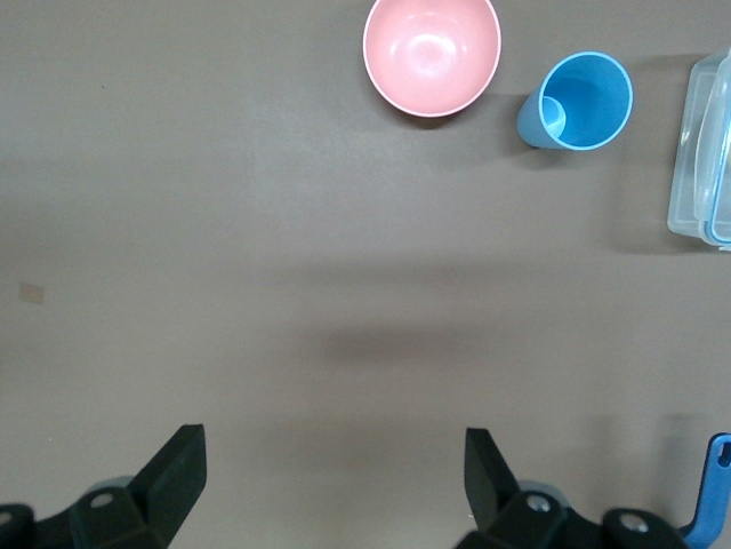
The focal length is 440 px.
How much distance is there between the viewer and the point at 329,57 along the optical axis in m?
0.482

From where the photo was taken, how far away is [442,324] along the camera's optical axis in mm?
533

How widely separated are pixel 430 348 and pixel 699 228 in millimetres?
312

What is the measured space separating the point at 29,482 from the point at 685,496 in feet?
2.824

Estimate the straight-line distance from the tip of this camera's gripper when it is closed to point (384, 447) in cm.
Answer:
43.0

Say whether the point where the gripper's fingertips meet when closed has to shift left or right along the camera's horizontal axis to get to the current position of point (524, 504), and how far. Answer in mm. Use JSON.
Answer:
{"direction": "right", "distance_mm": 48}

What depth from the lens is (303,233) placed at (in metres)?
0.516

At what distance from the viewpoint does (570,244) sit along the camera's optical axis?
0.515 metres

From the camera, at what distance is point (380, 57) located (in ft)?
1.496

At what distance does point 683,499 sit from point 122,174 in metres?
0.808

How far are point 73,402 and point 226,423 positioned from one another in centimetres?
19.7

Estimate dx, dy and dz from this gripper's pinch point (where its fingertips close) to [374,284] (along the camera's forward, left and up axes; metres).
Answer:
(0.361, -0.017, 0.050)

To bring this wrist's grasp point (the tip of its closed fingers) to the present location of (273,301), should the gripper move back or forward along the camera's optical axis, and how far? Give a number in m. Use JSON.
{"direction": "forward", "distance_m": 0.366}

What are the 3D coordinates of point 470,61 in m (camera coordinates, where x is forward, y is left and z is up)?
(0.456, -0.105, 0.223)

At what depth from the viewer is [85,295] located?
0.532 meters

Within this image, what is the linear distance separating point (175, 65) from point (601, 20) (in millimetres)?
467

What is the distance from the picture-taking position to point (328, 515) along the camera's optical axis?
0.581 meters

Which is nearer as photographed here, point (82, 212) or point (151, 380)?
point (82, 212)

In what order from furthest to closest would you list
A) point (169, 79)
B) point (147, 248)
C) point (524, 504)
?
point (147, 248) > point (169, 79) > point (524, 504)

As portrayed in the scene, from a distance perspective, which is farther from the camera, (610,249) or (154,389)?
(154,389)

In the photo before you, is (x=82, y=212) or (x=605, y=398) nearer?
(x=82, y=212)

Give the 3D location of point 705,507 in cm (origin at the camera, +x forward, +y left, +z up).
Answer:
(48.6, -37.3, -25.5)

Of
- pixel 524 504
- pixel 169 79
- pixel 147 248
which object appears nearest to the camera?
pixel 524 504

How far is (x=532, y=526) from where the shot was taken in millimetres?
96

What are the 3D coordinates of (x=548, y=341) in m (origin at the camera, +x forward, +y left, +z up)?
(0.536, -0.219, -0.079)

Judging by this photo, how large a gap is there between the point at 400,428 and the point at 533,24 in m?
0.491

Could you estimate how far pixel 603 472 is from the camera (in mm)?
566
